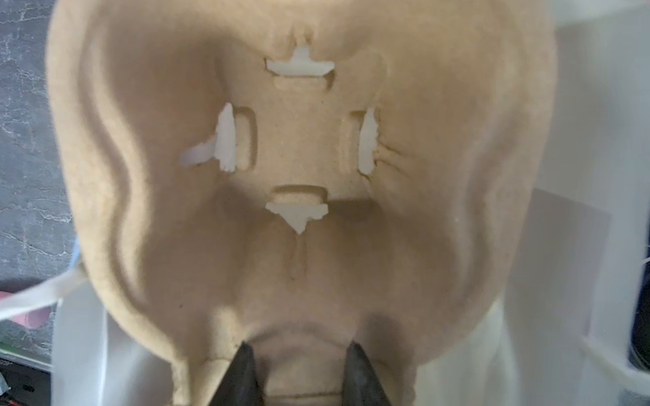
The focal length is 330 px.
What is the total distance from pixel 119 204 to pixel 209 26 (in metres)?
0.04

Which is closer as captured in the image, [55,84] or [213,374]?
[55,84]

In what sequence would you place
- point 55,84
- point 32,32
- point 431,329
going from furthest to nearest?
1. point 32,32
2. point 431,329
3. point 55,84

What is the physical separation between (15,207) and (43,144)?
78mm

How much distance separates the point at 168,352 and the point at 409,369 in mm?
62

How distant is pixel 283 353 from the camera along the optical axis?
89mm

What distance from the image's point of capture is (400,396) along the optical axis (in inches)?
3.48

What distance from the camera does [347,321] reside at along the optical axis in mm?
93

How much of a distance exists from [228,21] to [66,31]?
0.106 ft

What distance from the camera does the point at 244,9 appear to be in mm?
66

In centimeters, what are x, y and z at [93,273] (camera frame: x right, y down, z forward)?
(-5.5, 1.5, 7.5)

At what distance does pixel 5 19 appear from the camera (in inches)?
12.92

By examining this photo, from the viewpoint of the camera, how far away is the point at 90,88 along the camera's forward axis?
0.06 metres

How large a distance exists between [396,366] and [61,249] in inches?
16.64

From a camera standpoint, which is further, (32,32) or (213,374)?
(32,32)

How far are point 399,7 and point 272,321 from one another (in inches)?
3.06

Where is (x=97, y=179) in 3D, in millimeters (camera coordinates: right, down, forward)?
(-49, -5, 67)

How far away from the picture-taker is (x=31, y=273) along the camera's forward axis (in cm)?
36.7

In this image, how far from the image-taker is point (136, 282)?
8.0 cm

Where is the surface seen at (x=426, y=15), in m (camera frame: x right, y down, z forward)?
(0.021, -0.037, 0.069)

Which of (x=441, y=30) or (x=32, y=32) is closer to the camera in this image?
(x=441, y=30)

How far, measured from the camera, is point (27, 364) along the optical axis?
1.252 ft

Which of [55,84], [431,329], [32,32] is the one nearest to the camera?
[55,84]
